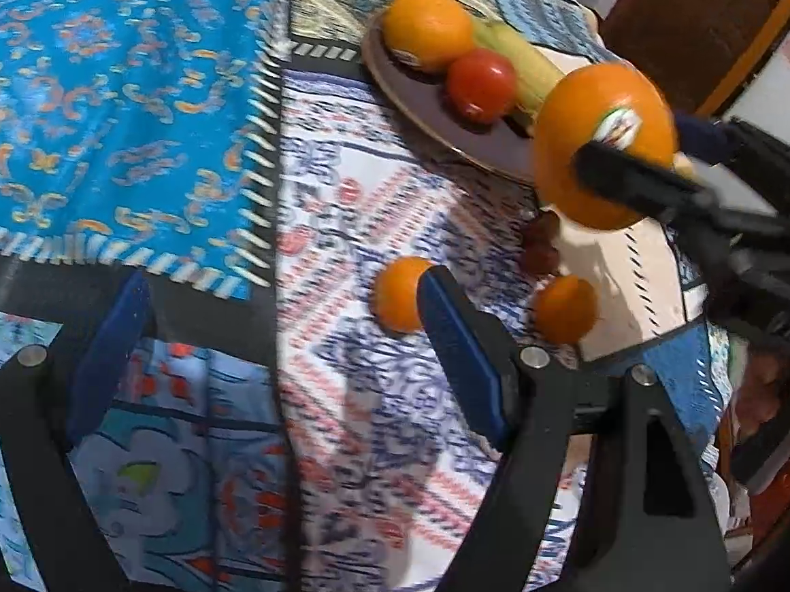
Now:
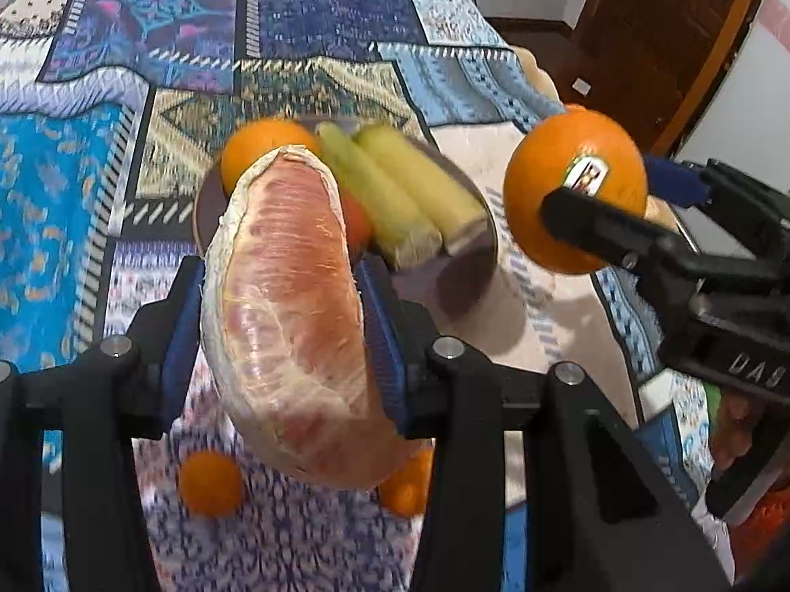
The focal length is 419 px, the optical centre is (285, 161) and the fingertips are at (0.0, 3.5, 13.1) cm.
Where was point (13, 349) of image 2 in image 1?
[164, 163]
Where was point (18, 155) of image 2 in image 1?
out of view
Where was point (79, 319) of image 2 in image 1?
[256, 131]
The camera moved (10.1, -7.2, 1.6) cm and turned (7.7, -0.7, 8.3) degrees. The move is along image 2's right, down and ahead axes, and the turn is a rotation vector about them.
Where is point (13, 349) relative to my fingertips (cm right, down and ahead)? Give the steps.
In image 1: (164, 163)
Lens distortion: too large to triangulate
Depth ≈ 18.3 cm
Right of the camera ≈ -15.4 cm
Down from the camera ≈ 10.7 cm
Offset = (right, down, depth) − fingertips = (-15.4, 10.7, 18.3) − (0.0, 3.5, 13.1) = (-15.4, 7.2, 5.2) cm
Would closing now pinch that exact spot? no
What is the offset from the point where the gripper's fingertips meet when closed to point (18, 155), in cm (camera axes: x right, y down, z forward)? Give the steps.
In image 1: out of view, so can't triangulate
Depth ≈ 25.9 cm
Right of the camera ≈ -19.3 cm
Down from the camera ≈ -0.4 cm
Offset = (right, down, depth) − fingertips = (-19.3, -0.4, 25.9) − (0.0, 3.5, 13.1) = (-19.3, -3.9, 12.8) cm
Would closing now pinch that exact spot? no
